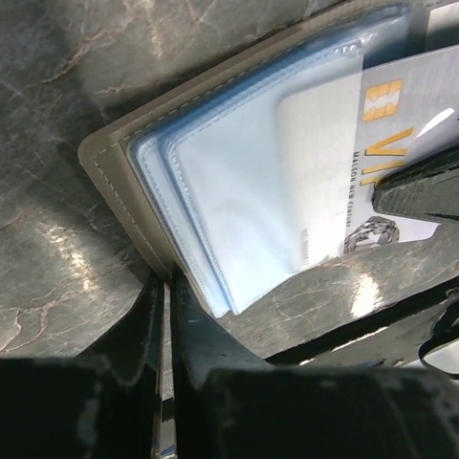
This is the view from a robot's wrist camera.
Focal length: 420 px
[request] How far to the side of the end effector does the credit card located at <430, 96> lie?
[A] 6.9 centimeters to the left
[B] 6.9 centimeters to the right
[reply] B
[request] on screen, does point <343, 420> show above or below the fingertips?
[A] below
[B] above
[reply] A
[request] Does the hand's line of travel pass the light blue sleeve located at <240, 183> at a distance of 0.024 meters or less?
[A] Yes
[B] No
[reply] B
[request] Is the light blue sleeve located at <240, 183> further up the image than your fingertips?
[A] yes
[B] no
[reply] A
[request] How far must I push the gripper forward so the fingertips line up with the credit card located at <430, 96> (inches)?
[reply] 0.5 inches.
